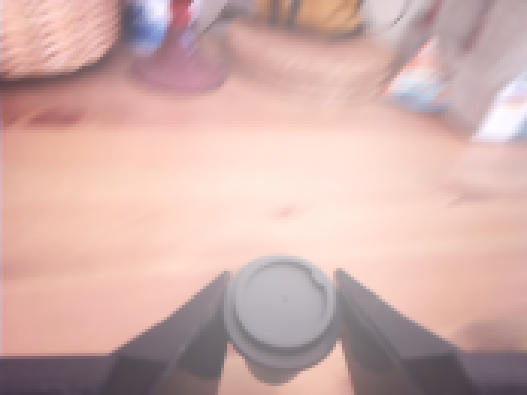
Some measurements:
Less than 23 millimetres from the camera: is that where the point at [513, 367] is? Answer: No
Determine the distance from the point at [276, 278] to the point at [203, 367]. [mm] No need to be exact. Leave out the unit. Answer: 30
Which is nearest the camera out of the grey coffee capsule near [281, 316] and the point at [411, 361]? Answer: point at [411, 361]
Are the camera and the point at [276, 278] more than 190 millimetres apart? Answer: No
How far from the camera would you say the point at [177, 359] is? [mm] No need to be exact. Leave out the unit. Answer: 81
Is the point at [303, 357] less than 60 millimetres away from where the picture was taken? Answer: No
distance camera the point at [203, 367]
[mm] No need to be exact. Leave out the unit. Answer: 97
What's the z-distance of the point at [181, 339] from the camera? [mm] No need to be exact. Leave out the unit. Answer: 87
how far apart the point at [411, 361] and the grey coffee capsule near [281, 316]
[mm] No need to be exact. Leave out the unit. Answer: 34
